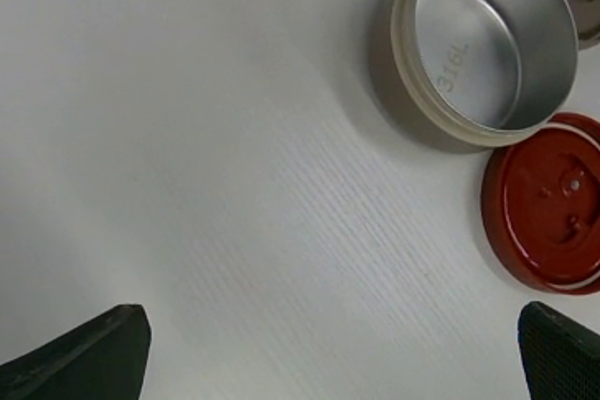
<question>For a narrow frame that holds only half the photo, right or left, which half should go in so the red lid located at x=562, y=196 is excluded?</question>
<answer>Left.</answer>
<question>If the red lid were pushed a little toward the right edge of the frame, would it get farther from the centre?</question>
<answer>Yes.</answer>
